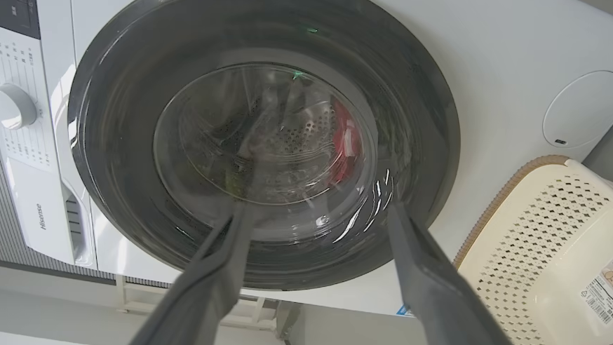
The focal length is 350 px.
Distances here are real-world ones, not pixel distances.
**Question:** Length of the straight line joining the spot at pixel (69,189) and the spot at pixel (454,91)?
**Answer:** 20.7 inches

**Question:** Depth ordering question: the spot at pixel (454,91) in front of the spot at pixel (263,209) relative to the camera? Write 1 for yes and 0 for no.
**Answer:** 1

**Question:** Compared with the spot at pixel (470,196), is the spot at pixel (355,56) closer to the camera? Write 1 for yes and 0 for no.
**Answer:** 1

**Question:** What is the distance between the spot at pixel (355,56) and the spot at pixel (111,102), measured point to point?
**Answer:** 10.3 inches

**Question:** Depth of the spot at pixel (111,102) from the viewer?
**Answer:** 14.3 inches

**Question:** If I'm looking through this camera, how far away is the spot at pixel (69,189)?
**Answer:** 18.7 inches

